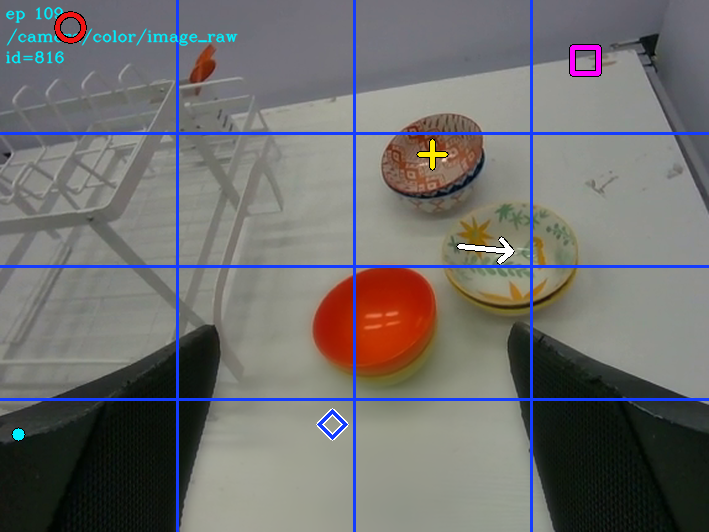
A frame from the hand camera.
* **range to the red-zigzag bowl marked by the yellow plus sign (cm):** 58.9
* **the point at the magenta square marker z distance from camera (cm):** 68.2
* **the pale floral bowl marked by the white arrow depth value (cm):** 49.2
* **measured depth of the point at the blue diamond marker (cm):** 45.8
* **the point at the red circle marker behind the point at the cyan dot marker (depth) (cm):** 68.6
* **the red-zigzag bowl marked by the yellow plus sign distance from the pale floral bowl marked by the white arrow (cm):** 16.8
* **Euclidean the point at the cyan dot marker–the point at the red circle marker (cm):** 88.2
